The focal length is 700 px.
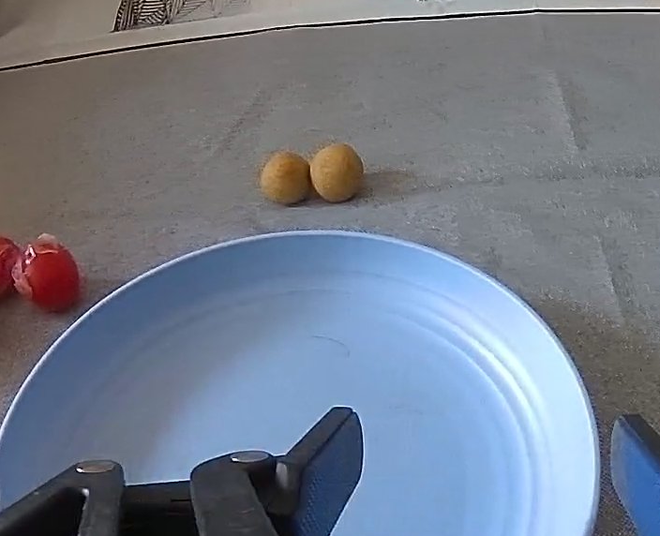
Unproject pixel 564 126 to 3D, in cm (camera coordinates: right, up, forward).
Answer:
(12.4, 7.6, 35.6)

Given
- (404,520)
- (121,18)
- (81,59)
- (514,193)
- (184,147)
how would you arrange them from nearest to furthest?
1. (404,520)
2. (514,193)
3. (184,147)
4. (81,59)
5. (121,18)

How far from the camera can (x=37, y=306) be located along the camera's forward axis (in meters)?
0.314

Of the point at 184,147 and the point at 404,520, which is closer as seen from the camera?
the point at 404,520

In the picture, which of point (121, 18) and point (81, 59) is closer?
point (81, 59)

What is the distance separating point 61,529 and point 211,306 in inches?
7.72

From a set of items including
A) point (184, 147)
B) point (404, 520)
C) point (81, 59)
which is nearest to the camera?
point (404, 520)

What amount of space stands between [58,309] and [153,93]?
20.0 centimetres

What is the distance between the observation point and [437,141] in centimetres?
36.4

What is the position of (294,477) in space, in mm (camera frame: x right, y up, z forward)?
(-6, -32, 105)

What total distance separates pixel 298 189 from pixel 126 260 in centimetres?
9.1

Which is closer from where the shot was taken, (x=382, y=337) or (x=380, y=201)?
(x=382, y=337)

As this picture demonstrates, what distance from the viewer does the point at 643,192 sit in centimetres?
30.7

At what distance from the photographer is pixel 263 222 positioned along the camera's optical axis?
1.111 feet

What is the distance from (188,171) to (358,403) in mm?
190

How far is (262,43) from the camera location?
1.588ft

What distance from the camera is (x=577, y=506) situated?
0.177 metres

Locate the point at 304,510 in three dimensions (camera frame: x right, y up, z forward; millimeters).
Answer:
(-5, -37, 104)

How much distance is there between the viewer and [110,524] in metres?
0.080

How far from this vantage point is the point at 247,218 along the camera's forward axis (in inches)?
13.47

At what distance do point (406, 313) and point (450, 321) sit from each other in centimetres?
1.8

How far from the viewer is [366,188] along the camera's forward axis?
344 mm

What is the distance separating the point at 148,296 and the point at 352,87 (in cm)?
20.8
